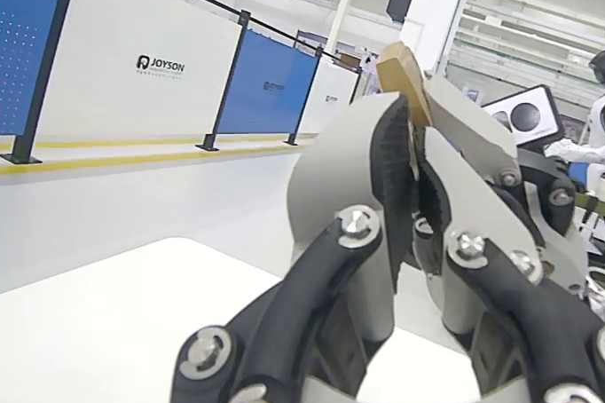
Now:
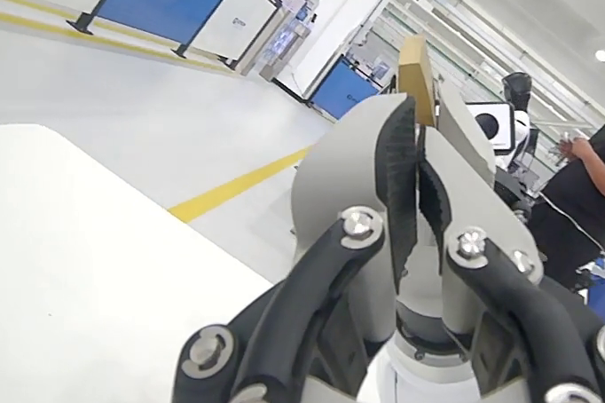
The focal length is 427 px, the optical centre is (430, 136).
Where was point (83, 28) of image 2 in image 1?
[210, 147]
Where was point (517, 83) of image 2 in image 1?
out of view
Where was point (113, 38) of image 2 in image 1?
[236, 147]
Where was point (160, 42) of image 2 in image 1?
[273, 138]
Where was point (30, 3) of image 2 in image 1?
[165, 141]
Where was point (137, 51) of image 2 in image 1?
[257, 152]
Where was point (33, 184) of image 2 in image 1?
[176, 286]
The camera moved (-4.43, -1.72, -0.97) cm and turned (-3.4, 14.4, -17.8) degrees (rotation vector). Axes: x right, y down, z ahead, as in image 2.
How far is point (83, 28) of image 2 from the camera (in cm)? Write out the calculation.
In image 1: (210, 147)
Lens distortion: too large to triangulate
Depth by eye ≈ 281.5 cm
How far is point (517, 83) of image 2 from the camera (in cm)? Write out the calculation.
In image 1: out of view, so can't triangulate
Depth by eye ≈ 277.9 cm
